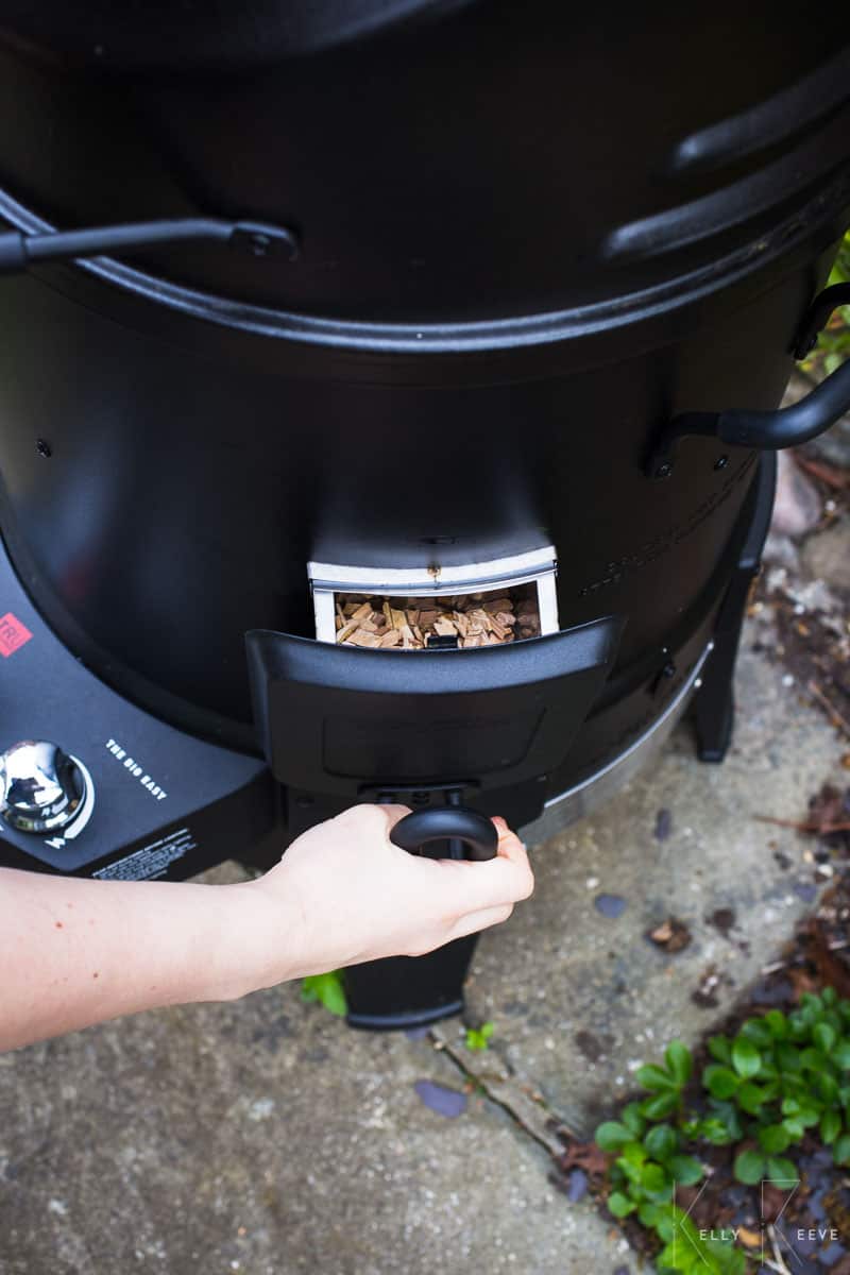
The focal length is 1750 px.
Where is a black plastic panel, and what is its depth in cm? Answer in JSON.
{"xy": [425, 708], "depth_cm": 77.4}
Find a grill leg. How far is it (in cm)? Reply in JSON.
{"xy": [729, 627], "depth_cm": 111.2}
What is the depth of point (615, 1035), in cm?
114.7
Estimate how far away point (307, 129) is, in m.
0.624
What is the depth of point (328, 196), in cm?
64.2
